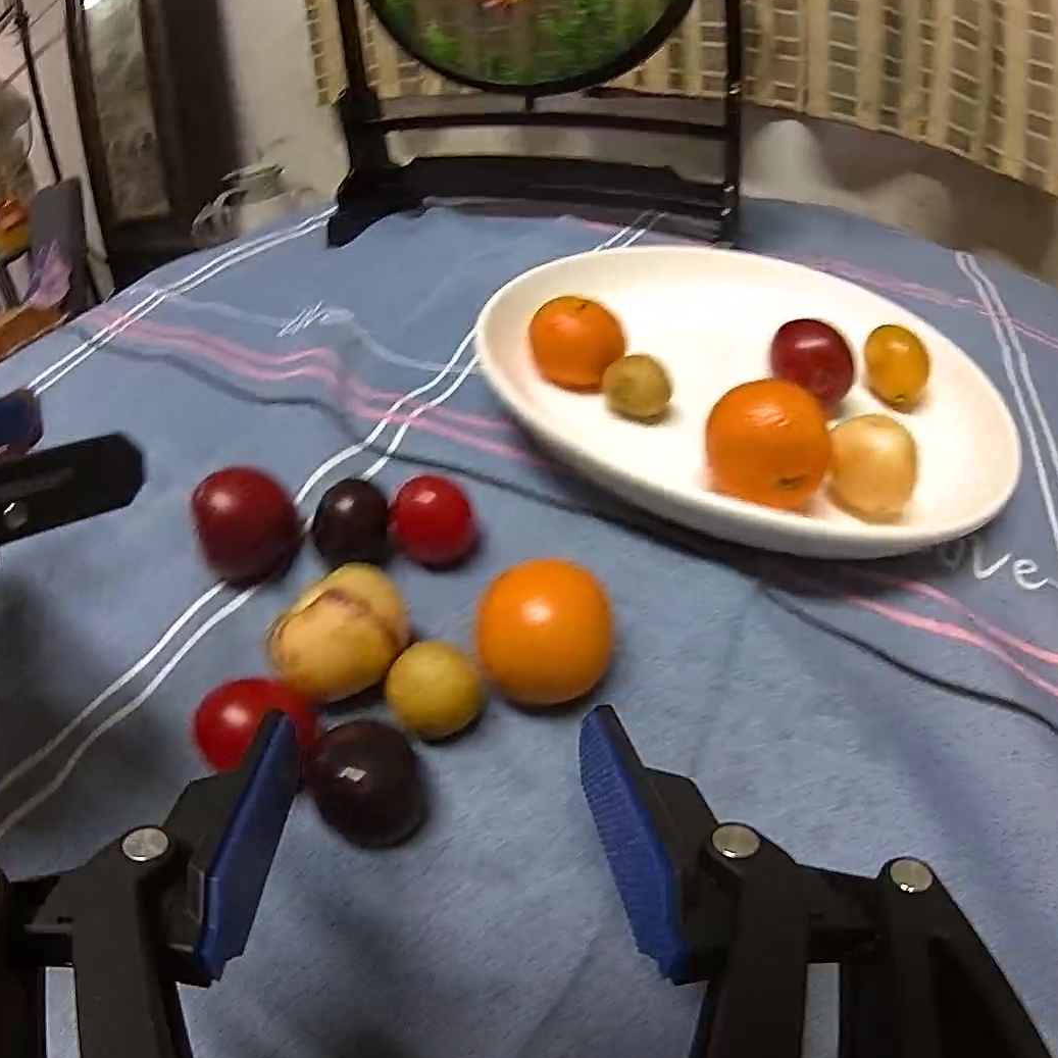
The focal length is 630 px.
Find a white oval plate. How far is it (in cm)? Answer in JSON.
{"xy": [953, 499], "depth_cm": 18.6}
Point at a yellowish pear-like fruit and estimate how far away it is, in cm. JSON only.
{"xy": [341, 644], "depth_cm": 16.0}
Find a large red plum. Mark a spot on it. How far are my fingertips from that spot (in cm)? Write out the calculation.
Where the fingertips would meet: pixel (449, 735), depth ~ 12.9 cm
Large red plum: pixel (244, 521), depth ~ 20.0 cm
Forward = object depth - fingertip depth = 20.0 - 12.9 = 7.1 cm
Right of the fingertips ~ -6.7 cm
Down from the fingertips ~ -5.0 cm
Straight-line distance = sqrt(forward**2 + right**2 + down**2) = sqrt(7.1**2 + (-6.7)**2 + (-5.0)**2) = 11.0 cm
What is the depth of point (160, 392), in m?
0.335
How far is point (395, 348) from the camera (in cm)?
33.3
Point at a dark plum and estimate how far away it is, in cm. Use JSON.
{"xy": [368, 782], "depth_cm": 13.6}
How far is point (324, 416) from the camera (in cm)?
27.4
